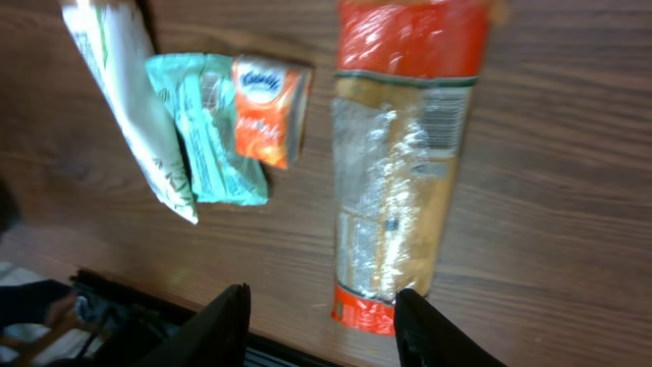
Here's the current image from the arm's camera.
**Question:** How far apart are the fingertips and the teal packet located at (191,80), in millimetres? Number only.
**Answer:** 211

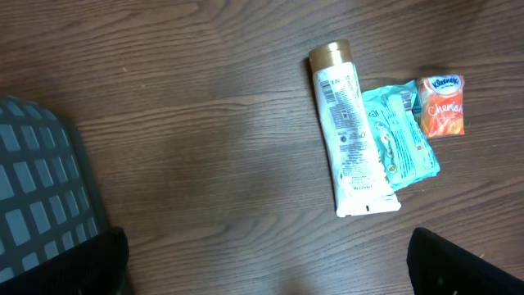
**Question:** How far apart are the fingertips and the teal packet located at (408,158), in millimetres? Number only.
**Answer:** 285

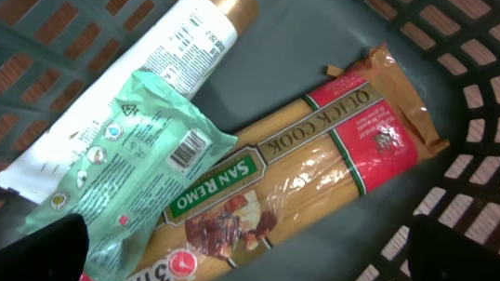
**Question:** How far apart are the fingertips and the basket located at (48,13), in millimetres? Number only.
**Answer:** 143

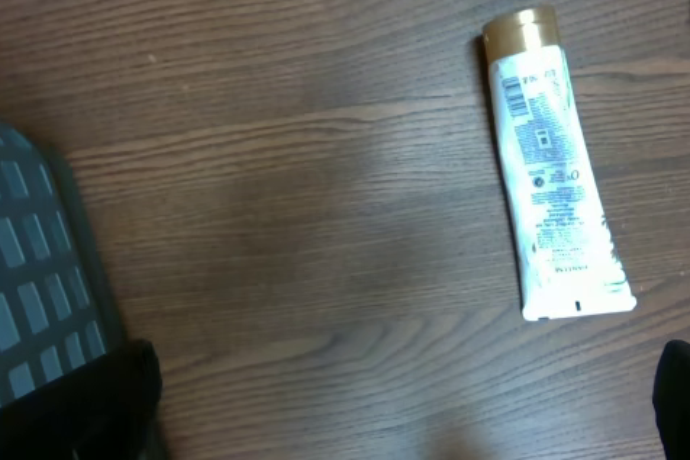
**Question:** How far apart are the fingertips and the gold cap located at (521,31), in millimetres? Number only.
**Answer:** 254

